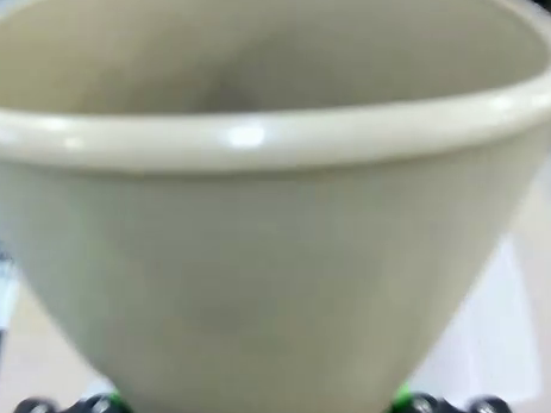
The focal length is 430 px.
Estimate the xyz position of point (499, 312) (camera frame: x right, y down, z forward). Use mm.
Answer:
(213, 99, 364)

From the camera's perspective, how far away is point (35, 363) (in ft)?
1.066

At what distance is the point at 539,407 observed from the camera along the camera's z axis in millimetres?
305

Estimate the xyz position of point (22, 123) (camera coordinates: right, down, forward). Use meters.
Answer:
(-0.030, -0.010, 0.044)

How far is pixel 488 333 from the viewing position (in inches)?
13.84

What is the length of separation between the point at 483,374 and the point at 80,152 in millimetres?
382

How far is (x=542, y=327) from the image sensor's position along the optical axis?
13.89 inches

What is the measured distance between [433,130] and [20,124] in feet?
0.154

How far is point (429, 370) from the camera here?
0.332 m

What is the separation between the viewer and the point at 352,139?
0.143ft

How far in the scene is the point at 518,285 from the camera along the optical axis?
383mm

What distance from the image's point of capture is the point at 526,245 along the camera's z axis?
0.411 m

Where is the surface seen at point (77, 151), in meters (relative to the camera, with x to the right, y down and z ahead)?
(-0.021, -0.006, 0.043)

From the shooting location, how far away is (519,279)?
0.387 metres
